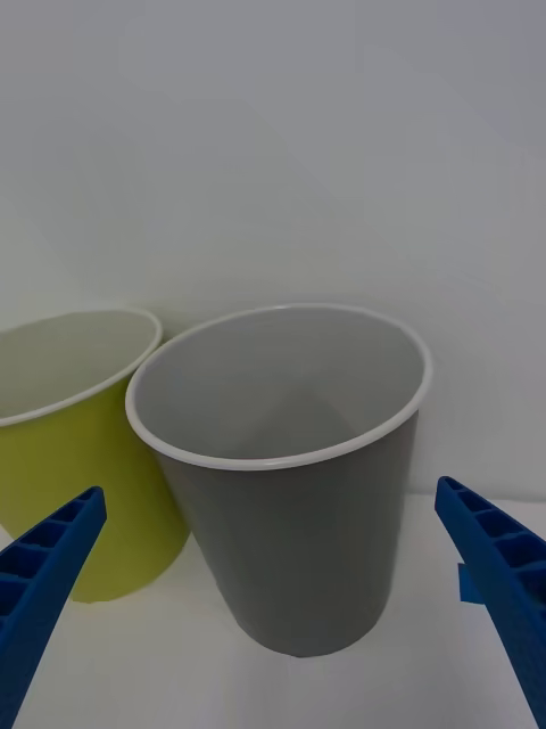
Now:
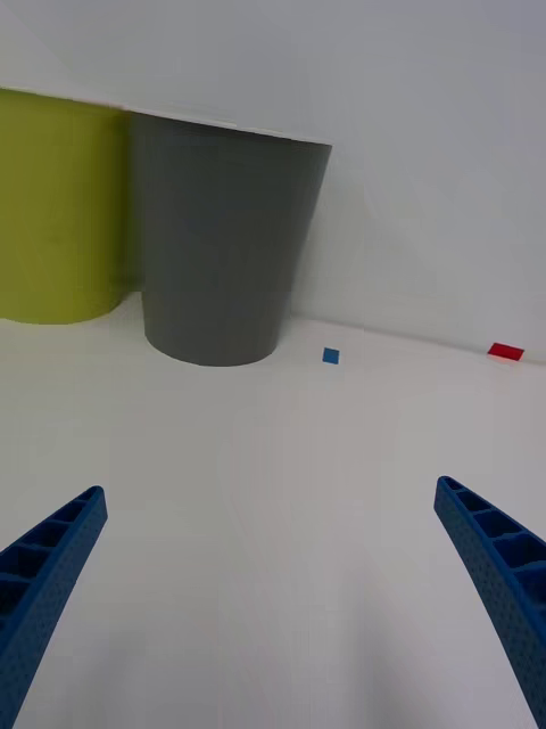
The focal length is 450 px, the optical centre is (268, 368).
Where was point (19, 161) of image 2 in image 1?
[23, 481]
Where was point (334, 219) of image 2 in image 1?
[435, 383]
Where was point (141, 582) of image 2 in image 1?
out of view
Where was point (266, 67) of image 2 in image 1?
[300, 232]
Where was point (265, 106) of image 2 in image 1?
[310, 275]
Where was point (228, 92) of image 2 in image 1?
[258, 270]
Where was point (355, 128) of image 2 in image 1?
[443, 277]
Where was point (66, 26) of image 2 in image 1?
[59, 243]
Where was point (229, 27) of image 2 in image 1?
[240, 199]
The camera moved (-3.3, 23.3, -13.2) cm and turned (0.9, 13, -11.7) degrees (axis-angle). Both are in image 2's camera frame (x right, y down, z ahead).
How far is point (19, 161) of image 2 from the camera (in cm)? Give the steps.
Match in image 1: (23, 481)
Lens distortion: small
Without the rotation = (23, 481) rotated by (-0.9, -13, 11.7) degrees = (-156, 436)
Disparity in y = 436 - 161 = 275 px
Pixels from centre = 436 - 368 = 68 px
Depth = (focal length * move down - pixels from centre * move ahead) / disparity = (450 * 23.3 - 68 * (-13.2)) / 275 = (10485 - (-897.6)) / 275 = 11382.6 / 275 = 41.4 cm
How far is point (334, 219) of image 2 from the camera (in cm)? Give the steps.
Match in image 1: (435, 383)
Lens distortion: small
Without the rotation = (435, 383) rotated by (-0.9, -13, 11.7) degrees = (320, 411)
Disparity in y = 411 - 219 = 192 px
Pixels from centre = 411 - 368 = 43 px
Depth = (focal length * move down - pixels from centre * move ahead) / disparity = (450 * 23.3 - 43 * (-13.2)) / 192 = (10485 - (-567.6)) / 192 = 11052.6 / 192 = 57.6 cm
